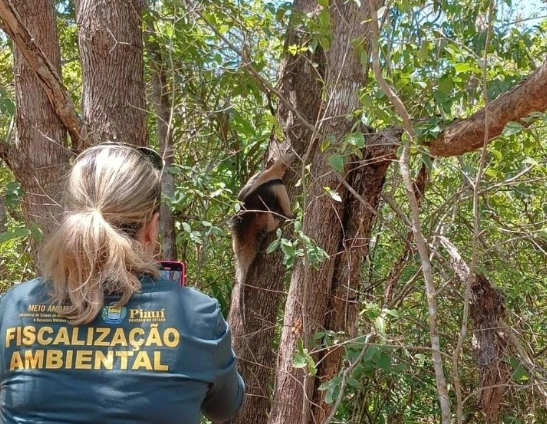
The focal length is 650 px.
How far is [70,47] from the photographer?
578cm

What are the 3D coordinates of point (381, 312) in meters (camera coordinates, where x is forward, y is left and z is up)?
(3.11, -0.52, -0.48)

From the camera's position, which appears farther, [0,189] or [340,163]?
[0,189]

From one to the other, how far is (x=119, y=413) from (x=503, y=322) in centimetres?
283

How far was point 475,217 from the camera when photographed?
2701 mm

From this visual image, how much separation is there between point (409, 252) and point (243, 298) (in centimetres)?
117

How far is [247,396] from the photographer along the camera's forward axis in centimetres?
436

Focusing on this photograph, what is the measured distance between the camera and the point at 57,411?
1.41 metres

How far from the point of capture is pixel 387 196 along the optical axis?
386cm

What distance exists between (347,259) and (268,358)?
3.64 feet

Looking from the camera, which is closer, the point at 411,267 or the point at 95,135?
the point at 95,135

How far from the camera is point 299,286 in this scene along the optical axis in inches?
147

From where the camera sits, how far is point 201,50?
4955 millimetres

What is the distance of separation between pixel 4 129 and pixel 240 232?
2209 mm

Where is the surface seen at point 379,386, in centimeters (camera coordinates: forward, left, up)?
(531, -87, -143)

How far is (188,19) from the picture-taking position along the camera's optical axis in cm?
473

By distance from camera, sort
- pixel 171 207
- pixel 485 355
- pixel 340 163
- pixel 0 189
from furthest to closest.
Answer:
pixel 0 189
pixel 171 207
pixel 485 355
pixel 340 163

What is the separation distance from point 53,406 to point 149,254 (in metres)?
0.43

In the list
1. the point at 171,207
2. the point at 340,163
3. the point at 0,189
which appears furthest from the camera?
the point at 0,189

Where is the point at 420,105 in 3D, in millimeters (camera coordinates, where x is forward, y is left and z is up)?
(4297, -977, 704)

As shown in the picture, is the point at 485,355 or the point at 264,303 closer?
the point at 485,355

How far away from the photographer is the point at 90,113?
370 centimetres

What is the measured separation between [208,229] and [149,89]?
2.08m
